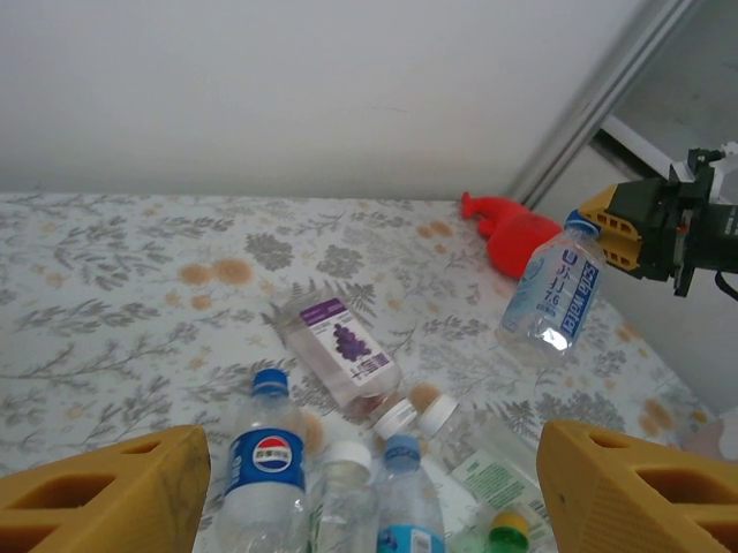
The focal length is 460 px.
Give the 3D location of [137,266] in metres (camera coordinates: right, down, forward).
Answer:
(-0.225, -0.010, 0.450)

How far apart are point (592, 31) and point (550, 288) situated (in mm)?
581

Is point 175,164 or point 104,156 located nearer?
point 104,156

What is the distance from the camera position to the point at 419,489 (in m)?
0.348

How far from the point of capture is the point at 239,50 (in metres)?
0.499

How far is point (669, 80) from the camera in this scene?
76.6 centimetres

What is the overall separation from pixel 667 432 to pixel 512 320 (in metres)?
0.386

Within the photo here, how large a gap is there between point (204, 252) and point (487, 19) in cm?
49.3

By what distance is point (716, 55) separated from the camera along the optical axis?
71.0 cm

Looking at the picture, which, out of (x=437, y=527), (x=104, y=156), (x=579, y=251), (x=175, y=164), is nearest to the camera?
(x=437, y=527)

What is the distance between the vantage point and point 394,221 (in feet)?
2.254

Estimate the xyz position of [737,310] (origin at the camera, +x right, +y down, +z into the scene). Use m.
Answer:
(0.600, 0.054, 0.723)

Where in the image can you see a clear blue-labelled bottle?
(556, 289)

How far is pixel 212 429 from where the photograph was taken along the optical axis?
1.209ft

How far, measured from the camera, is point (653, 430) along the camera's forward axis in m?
0.584

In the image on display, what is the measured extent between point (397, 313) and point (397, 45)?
34.8 centimetres

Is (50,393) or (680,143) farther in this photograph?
(680,143)

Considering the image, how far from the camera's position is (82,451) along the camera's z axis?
322mm
